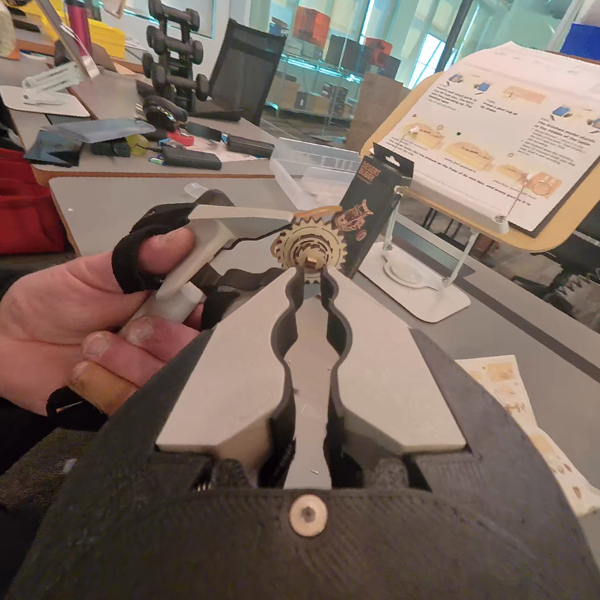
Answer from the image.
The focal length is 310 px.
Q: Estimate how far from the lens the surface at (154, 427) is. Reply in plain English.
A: About 6.8cm from the camera.
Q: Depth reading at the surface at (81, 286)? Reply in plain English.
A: Approximately 17.7cm.
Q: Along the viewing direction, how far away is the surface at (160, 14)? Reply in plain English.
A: I'd say 101.8cm.
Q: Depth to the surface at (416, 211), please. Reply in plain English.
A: It's roughly 312.7cm from the lens.
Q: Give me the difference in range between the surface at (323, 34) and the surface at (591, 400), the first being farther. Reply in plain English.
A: The gap is 436.2cm.
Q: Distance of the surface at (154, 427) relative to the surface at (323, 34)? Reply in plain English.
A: Roughly 627.2cm.
